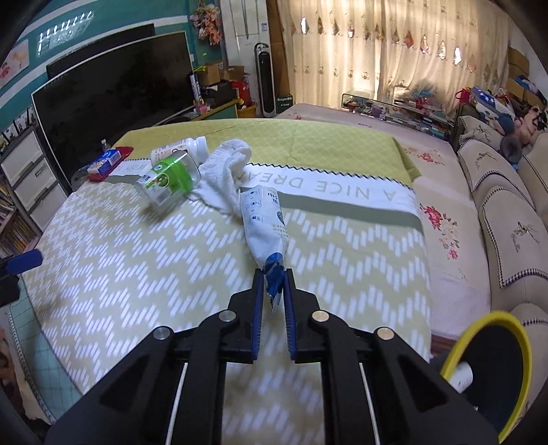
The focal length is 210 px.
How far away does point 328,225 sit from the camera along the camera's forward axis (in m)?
0.201

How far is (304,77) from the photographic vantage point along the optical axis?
2211 millimetres

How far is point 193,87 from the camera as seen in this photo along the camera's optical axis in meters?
1.600

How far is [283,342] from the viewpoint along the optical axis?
0.132m

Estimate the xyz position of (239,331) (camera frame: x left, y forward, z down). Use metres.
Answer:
(0.012, 0.073, 0.041)

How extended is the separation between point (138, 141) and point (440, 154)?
204.0 centimetres

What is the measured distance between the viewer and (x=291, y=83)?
2.333 meters

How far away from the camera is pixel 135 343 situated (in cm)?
13.1

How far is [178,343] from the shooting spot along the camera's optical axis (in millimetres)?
65

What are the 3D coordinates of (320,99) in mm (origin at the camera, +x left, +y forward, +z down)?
(-626, 2348, -1621)

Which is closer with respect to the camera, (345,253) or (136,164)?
(345,253)

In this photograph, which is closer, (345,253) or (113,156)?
(345,253)

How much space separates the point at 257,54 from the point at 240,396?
248.3 cm

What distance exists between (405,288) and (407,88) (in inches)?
108.29

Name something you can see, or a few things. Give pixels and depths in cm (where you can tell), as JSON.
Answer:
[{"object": "table", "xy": [136, 257], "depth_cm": 19.2}, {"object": "white plastic bottle", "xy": [180, 147]}, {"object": "green lid", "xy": [168, 180], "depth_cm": 21.6}, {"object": "crumpled white cloth", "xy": [224, 170], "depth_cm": 21.5}]

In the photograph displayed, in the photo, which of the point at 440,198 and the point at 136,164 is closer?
the point at 136,164

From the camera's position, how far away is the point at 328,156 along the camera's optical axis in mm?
272

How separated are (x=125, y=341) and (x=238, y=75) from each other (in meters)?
2.468
